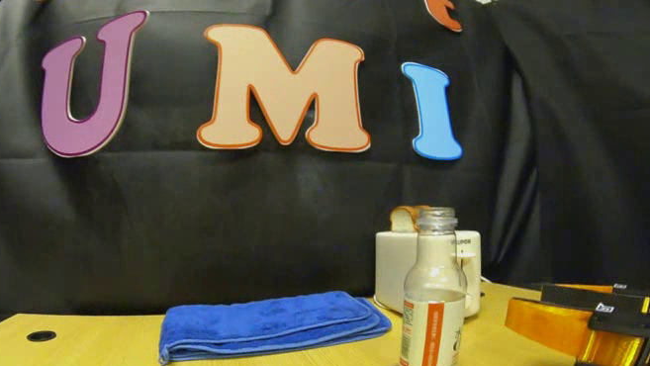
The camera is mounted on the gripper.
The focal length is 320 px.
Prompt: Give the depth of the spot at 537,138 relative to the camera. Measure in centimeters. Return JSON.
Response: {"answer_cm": 79.8}

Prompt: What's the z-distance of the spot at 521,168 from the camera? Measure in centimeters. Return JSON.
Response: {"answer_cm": 78.8}

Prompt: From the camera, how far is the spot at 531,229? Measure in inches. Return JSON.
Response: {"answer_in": 30.8}

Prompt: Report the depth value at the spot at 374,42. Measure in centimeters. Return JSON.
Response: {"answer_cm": 72.1}

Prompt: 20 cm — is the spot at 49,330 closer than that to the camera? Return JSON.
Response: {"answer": false}

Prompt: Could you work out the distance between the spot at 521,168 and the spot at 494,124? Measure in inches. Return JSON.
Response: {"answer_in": 6.3}

